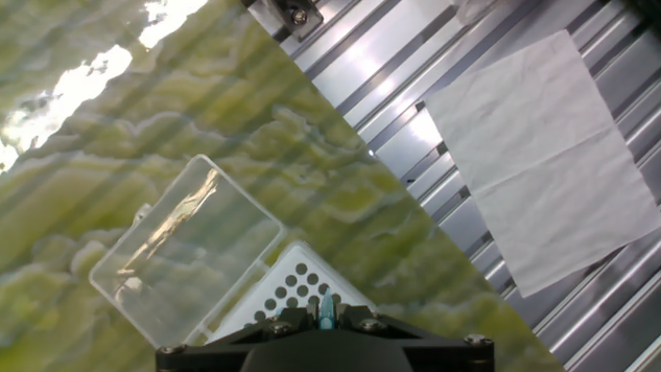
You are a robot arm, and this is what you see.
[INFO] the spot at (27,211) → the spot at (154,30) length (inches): 6.8
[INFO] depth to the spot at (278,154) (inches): 15.0
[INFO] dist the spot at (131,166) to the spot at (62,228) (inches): 2.8
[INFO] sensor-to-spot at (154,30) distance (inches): 15.0
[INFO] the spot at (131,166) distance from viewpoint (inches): 14.8
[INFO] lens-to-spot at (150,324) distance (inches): 14.6
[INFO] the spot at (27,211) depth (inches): 14.6
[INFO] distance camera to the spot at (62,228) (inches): 14.6
